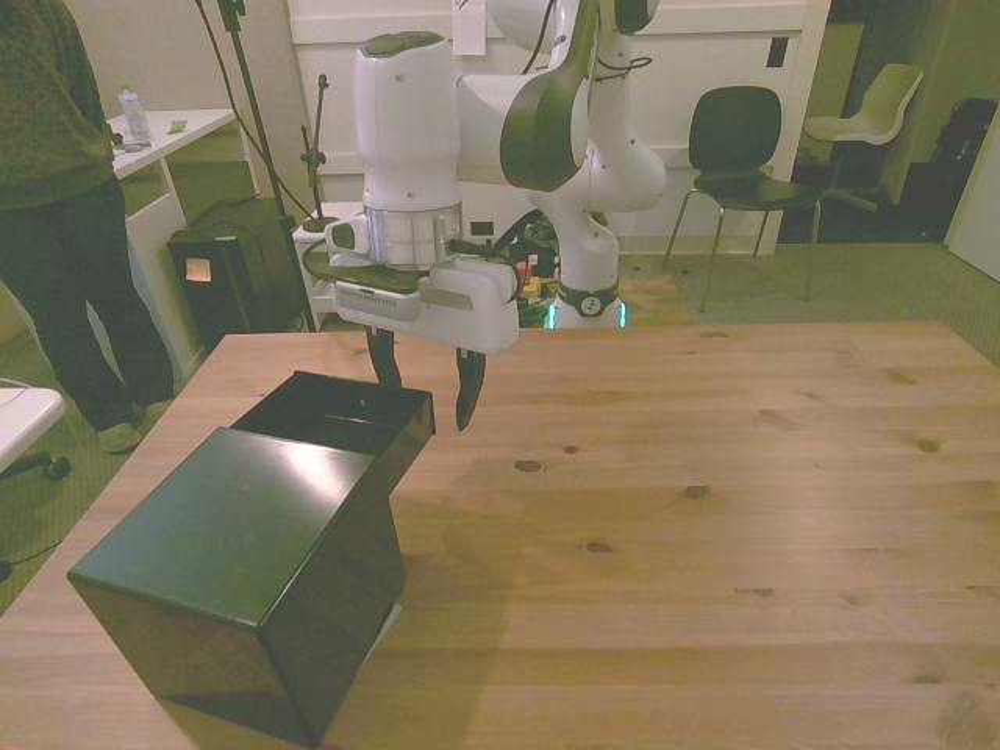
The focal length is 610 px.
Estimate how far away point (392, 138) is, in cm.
47.6
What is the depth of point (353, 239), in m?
0.547
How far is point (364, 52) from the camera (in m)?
0.468
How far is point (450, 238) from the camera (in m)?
0.526
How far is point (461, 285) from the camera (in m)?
0.527
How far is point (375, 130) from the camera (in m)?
0.477
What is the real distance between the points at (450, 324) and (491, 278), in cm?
6.3
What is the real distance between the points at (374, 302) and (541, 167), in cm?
20.0
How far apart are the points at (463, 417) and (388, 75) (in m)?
0.305
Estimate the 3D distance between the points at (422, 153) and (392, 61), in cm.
6.7
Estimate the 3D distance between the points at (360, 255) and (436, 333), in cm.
9.8
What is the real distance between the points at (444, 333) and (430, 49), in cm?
22.9
